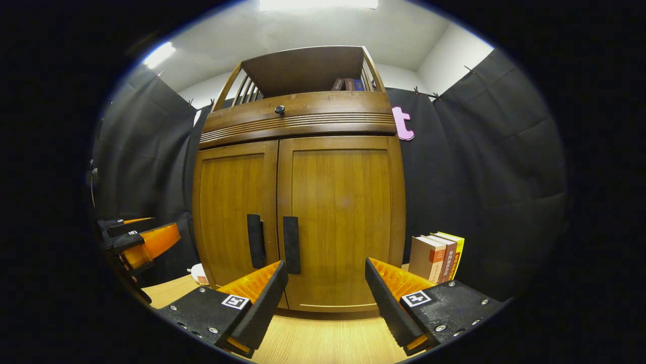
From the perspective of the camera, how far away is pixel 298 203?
350 mm

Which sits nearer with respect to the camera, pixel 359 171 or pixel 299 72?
pixel 359 171

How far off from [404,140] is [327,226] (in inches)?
34.06

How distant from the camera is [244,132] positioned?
1.256 ft

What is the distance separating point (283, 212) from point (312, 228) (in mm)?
77

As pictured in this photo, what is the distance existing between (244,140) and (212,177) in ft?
0.489

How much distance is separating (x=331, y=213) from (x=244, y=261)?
280 mm

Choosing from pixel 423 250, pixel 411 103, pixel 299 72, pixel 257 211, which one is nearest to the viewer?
pixel 257 211

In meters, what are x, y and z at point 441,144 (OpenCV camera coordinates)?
(0.802, -0.323, 0.866)

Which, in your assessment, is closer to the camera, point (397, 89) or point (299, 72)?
point (299, 72)

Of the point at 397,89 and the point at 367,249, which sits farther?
the point at 397,89

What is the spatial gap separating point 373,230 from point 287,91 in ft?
3.114

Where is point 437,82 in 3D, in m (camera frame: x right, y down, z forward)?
(1.181, -1.219, 1.029)

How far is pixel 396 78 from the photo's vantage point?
1083 millimetres

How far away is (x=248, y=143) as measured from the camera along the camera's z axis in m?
0.376

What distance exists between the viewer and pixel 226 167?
0.378 meters

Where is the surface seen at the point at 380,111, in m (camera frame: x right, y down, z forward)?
(0.144, -0.214, 0.356)

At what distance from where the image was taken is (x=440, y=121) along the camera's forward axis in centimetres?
88.9

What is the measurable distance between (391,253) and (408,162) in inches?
29.53

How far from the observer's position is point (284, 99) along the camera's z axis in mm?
387

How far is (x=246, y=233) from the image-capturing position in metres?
0.356

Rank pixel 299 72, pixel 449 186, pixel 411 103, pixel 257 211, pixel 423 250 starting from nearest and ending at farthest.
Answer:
pixel 257 211 < pixel 423 250 < pixel 299 72 < pixel 449 186 < pixel 411 103

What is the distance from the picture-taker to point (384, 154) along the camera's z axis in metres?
0.338
